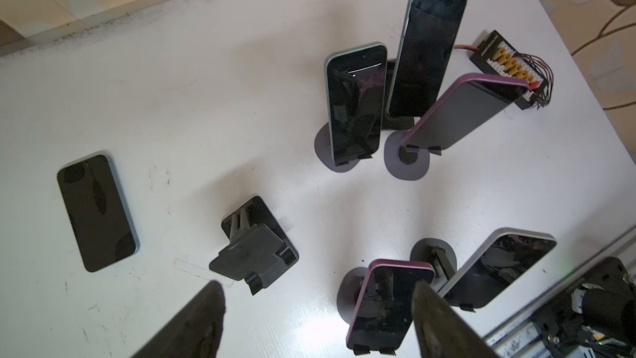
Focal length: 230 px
Query: Would the gripper have to move left or right to meet the purple-edged phone @ x=479, y=94?
Options: right | left
Result: right
Query: How far sideways must you move the gripper to be aligned with the taller dark phone @ x=97, y=215?
Options: 0.319 m left | 0.319 m right
Result: 0.319 m left
Query: Compute the distance along the gripper's forward axis from the finger tips to the purple-edged phone @ x=479, y=94.
Options: 0.177 m | 0.089 m | 0.045 m | 0.350 m
Result: 0.177 m
Query: What's the approach distance from the fingertips to the taller dark phone @ x=97, y=215?
Options: 0.398 m | 0.206 m
Result: 0.206 m
